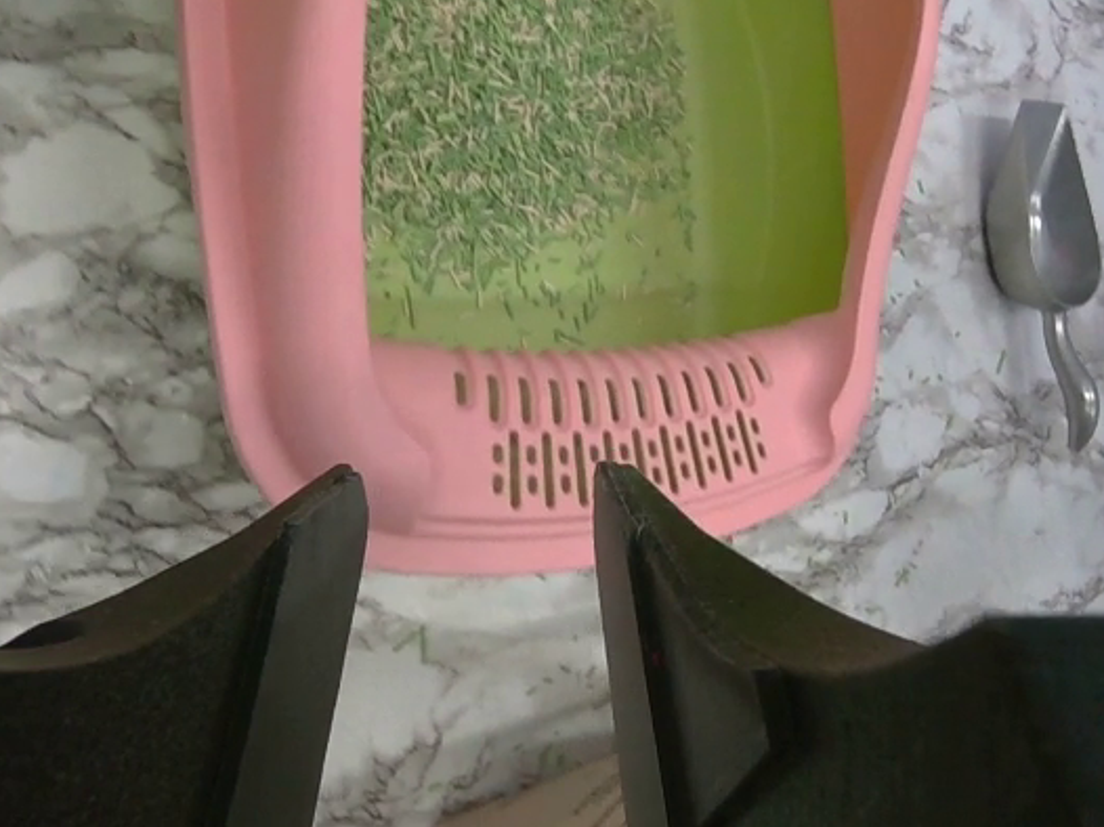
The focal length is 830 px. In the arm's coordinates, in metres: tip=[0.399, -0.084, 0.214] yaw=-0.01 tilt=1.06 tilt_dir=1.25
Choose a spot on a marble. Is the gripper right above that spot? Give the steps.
Marble: at (36, 456)
Where the gripper would land: (252, 473)
Error right in the image ≈ -0.074 m
Error up in the image ≈ 0.005 m
Image right, in the arm's axes = (cos(yaw), sin(yaw)) = (cos(-0.01), sin(-0.01)) = (1.000, -0.010)
Image up, in the arm's axes = (-sin(yaw), cos(yaw)) = (0.010, 1.000)
Move = error right × image right + error up × image up = -0.074 × (1.000, -0.010) + 0.005 × (0.010, 1.000) = (-0.074, 0.006) m
Goal = tip + move = (0.399, -0.084) + (-0.074, 0.006) = (0.325, -0.078) m
Length of the move = √((-0.074)² + 0.006²) = 0.074 m
Lined up (within 0.02 m)? 0.074 ≥ 0.02, so no
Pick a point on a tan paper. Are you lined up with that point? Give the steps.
Tan paper: at (567, 823)
Where the gripper would land: (252, 473)
Error right in the image ≈ 0.113 m
Error up in the image ≈ -0.137 m
Image right, in the arm's axes = (cos(yaw), sin(yaw)) = (cos(-0.01), sin(-0.01)) = (1.000, -0.010)
Image up, in the arm's axes = (-sin(yaw), cos(yaw)) = (0.010, 1.000)
Move = error right × image right + error up × image up = 0.113 × (1.000, -0.010) + (-0.137) × (0.010, 1.000) = (0.112, -0.138) m
Goal = tip + move = (0.399, -0.084) + (0.112, -0.138) = (0.511, -0.222) m
Length of the move = √(0.112² + (-0.138)²) = 0.178 m
Lined up (within 0.02 m)? 0.178 ≥ 0.02, so no
